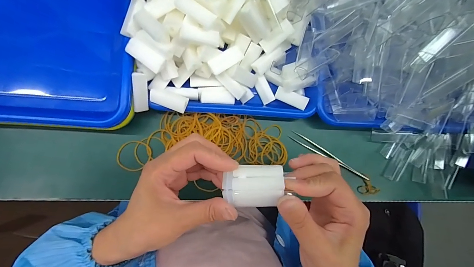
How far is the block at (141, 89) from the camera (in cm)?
27.5
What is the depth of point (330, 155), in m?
0.332
